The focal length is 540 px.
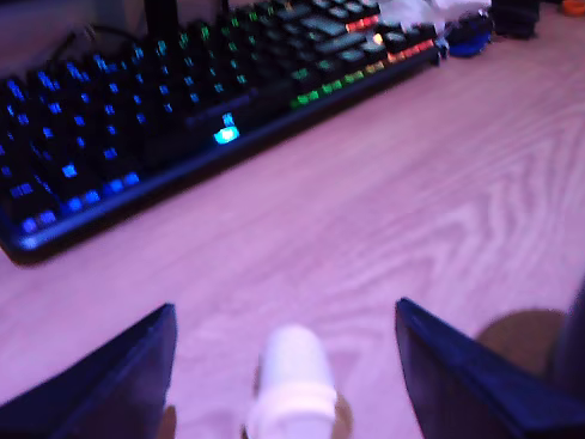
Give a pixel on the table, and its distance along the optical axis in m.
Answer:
(449,206), 0.315 m

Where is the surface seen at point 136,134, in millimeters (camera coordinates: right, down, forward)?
(-87, -48, 297)

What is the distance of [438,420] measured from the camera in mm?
104

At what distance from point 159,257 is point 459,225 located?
0.163m

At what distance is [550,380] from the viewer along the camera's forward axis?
0.188 meters

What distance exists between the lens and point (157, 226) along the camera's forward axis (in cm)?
29.5

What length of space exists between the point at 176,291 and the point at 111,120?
0.113m

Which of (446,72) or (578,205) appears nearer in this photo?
(578,205)

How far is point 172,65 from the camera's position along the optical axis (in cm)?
35.5

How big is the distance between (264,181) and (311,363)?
0.156 m

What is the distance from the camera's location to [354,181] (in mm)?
332

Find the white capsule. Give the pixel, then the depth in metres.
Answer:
[293,396], 0.179 metres

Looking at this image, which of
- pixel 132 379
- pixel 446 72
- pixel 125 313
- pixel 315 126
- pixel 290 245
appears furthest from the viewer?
pixel 446 72

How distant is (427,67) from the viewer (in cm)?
45.6

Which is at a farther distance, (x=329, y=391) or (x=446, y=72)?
(x=446, y=72)

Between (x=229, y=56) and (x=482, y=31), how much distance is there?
0.235m

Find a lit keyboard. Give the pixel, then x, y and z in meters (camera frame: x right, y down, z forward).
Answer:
[197,98], at (-0.058, -0.074, 0.327)

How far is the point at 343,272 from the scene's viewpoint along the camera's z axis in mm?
273

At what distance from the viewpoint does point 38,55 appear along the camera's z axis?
0.400 m

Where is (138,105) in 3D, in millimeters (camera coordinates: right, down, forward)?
(-92, -68, 315)
